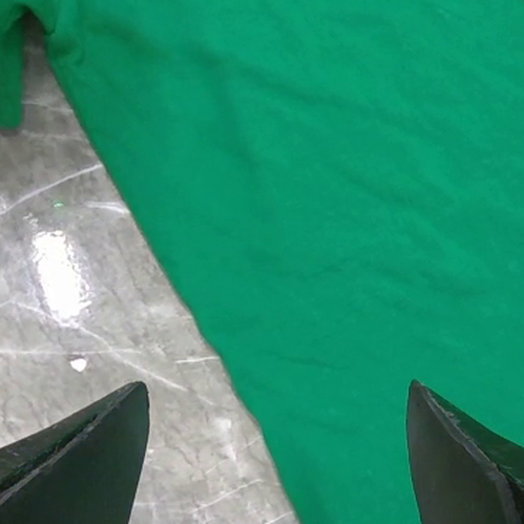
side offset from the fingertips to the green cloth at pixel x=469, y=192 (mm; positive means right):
+100
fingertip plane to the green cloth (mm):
174
